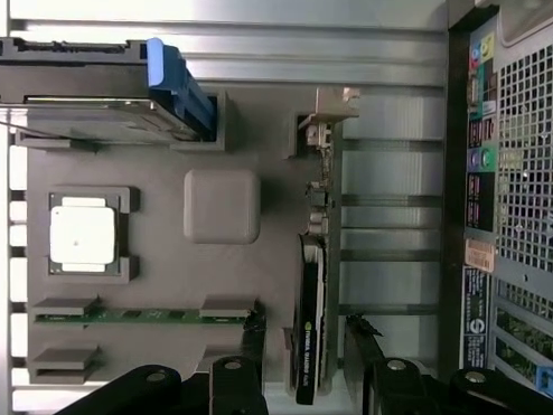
i need the depth for the point at (96, 355) -> It's 0.31 meters away.
what is distance of the point at (517, 409) to the camera -> 0.09 meters from the camera.
Judging from the image, how far is the point at (547, 37) from the point at (517, 409)? -> About 0.20 meters.
what is distance of the point at (392, 269) to the camera -> It's roughly 0.32 meters from the lens.
Depth to the point at (415, 203), please. -> 0.32 meters from the camera.
